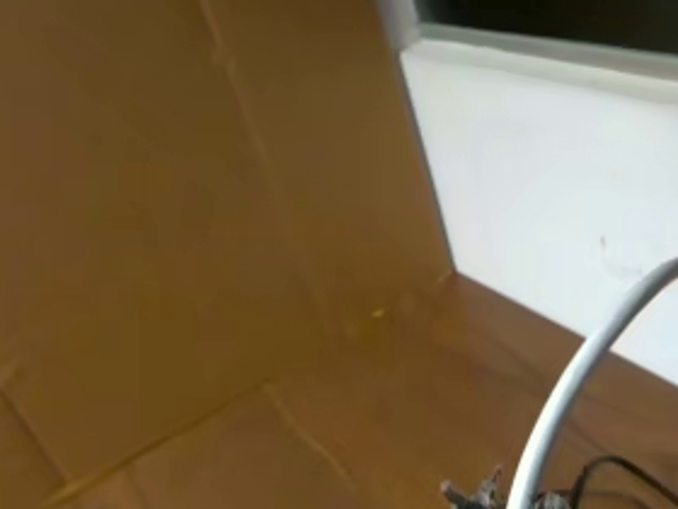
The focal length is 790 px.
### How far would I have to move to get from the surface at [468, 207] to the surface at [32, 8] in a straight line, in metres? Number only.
0.570

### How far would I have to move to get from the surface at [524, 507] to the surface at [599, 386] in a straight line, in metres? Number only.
0.876

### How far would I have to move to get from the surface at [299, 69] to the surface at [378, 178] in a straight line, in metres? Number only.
0.193

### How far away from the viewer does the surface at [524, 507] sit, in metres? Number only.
0.086

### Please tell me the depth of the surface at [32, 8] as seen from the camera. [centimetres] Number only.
89.7

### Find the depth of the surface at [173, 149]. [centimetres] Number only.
100.4

